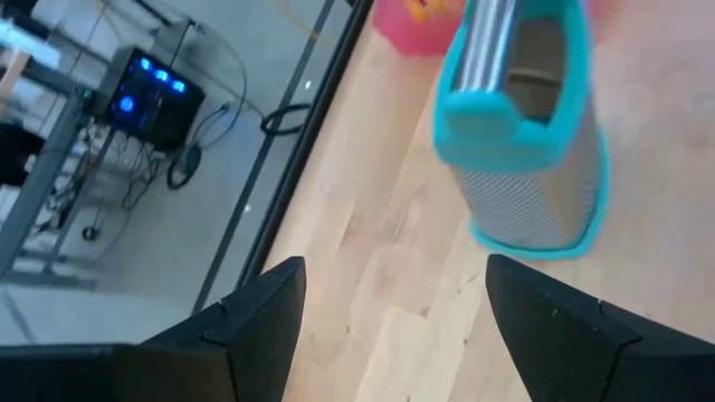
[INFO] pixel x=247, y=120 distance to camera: 2058mm
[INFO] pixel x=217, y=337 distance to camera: 61mm
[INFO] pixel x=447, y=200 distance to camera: 417mm
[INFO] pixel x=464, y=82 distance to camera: 176mm
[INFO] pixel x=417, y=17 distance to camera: 455mm
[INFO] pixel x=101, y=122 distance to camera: 2022mm
